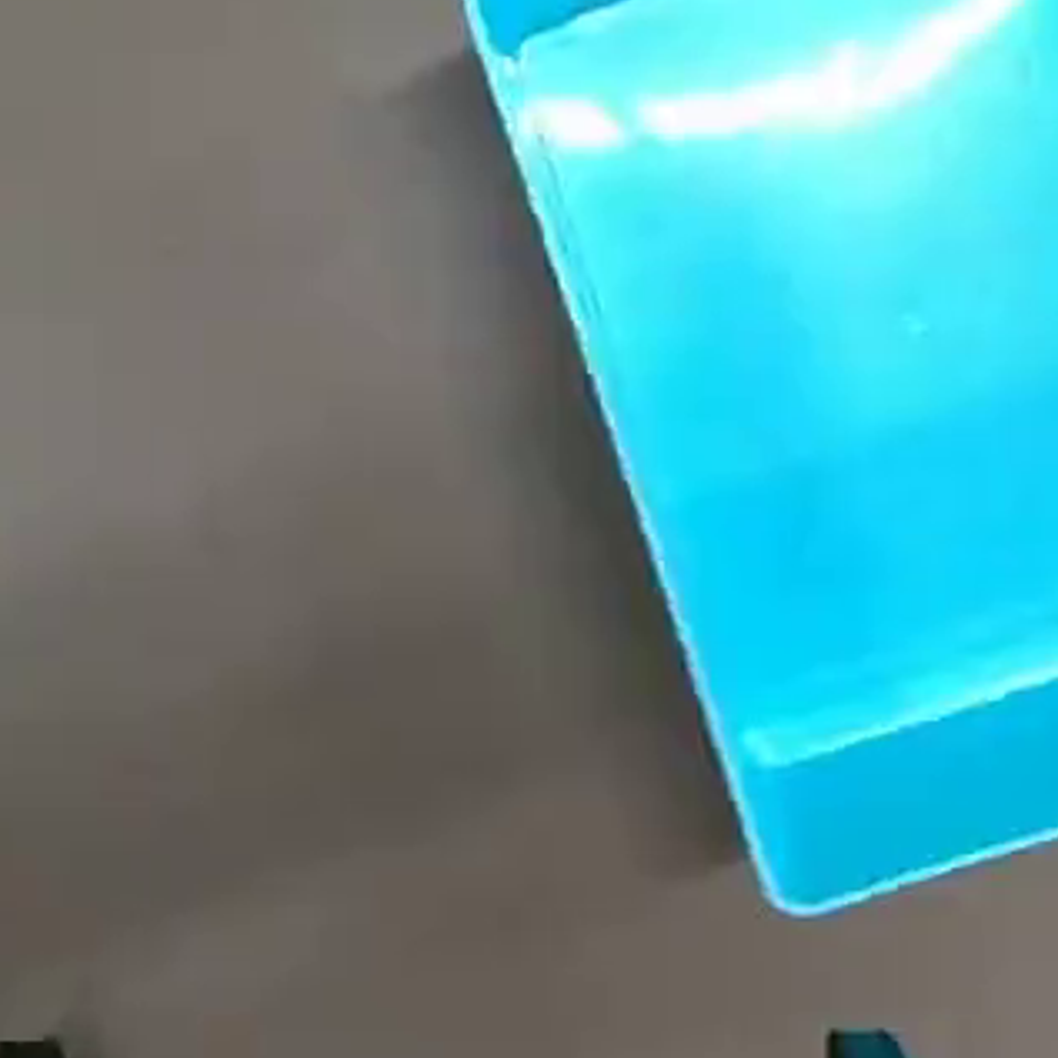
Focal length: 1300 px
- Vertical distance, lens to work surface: 49 centimeters
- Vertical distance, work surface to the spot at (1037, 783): 7 centimeters
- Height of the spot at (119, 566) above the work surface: 0 centimeters
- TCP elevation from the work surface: 35 centimeters
